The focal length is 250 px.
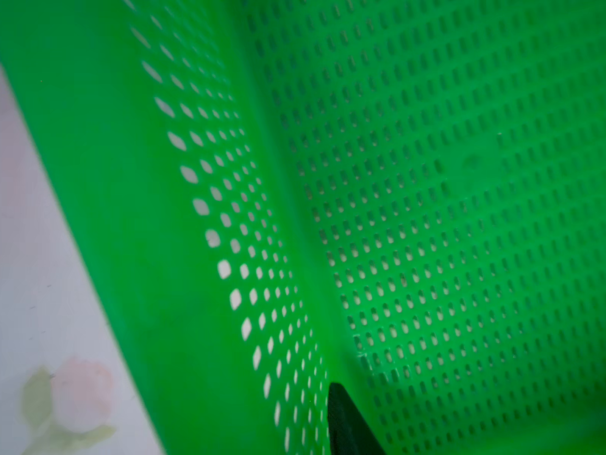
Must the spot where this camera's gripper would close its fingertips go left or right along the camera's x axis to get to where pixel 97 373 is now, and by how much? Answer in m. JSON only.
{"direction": "left", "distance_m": 0.113}

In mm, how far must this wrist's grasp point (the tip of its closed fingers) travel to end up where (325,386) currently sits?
27

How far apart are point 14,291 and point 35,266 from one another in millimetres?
19

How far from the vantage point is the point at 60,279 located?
0.132 meters

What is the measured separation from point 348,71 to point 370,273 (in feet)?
0.323

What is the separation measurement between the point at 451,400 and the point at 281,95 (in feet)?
0.597

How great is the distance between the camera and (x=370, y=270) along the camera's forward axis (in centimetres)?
14.3

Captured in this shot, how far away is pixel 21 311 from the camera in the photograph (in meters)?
0.130

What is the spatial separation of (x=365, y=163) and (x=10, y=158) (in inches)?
7.47

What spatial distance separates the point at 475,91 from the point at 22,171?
0.239 meters

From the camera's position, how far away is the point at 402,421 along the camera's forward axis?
0.465 ft

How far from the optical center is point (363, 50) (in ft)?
0.443

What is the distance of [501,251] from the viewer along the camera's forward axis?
14.4 centimetres

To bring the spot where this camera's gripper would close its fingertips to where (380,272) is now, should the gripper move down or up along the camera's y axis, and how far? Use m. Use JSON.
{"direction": "up", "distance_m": 0.033}

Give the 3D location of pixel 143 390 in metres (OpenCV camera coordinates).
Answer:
(-0.024, 0.023, 0.035)

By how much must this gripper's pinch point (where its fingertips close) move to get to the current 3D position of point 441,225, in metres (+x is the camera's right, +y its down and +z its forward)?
(0.082, -0.057, 0.054)

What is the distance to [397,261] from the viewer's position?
143mm

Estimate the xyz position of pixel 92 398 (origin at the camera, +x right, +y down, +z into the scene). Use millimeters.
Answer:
(-125, 95, 136)

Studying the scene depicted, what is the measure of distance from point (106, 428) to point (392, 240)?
0.197m

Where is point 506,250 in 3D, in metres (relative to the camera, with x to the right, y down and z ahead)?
(0.107, 0.012, 0.144)

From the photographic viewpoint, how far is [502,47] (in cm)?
13.6

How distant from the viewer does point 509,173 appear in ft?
0.465
